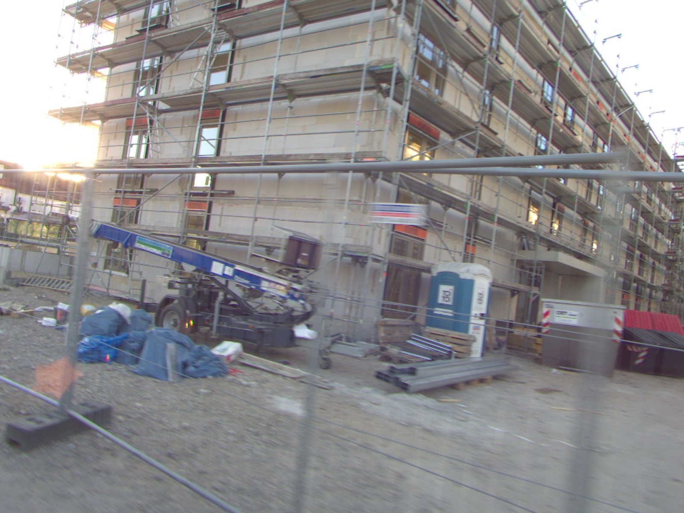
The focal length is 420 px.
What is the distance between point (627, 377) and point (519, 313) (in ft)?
26.6

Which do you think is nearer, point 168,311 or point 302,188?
point 168,311

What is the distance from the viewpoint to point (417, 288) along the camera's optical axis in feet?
40.0

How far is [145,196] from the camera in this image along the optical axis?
14603 mm

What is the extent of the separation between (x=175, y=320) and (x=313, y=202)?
476cm

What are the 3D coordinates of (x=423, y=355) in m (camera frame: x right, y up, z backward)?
(1.67, -1.96, -8.59)

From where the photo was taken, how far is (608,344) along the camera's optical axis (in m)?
10.2

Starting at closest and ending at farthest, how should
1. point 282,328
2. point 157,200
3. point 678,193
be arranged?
point 678,193
point 282,328
point 157,200

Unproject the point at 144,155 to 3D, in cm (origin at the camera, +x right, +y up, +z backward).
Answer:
(-697, 340, -1492)

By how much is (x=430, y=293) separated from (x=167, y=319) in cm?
759

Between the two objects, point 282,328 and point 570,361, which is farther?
point 570,361

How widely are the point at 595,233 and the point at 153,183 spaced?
21002 mm

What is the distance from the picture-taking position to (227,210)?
12.7 metres

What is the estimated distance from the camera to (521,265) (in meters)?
16.6

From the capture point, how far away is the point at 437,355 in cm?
874

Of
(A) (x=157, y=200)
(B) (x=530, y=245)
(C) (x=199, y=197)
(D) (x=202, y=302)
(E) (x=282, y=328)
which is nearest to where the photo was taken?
(E) (x=282, y=328)

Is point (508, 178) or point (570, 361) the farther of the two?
point (570, 361)

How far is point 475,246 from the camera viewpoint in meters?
14.3

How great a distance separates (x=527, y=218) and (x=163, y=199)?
13554 mm

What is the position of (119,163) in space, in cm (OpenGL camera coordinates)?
(-725, 290, -1378)

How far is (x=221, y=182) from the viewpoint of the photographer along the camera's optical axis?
13.0 metres

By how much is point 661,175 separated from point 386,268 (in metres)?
7.92

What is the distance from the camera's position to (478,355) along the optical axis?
398 inches
